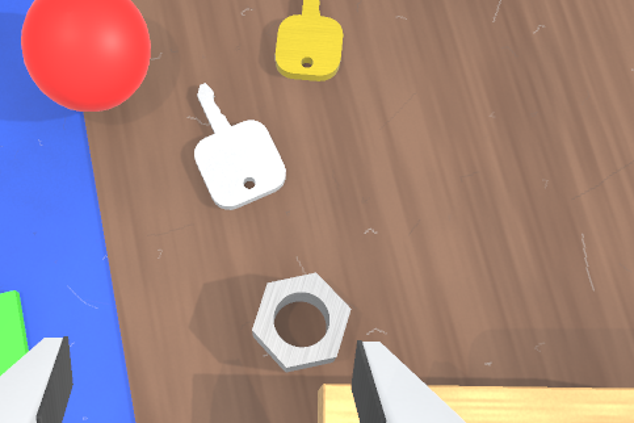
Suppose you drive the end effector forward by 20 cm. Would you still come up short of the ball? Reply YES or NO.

NO

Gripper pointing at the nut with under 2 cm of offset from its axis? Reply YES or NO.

NO

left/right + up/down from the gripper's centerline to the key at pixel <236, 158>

right: 0.7 cm, up: 0.4 cm

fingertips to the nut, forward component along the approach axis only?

approximately 6.9 cm

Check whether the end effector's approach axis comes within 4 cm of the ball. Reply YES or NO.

NO

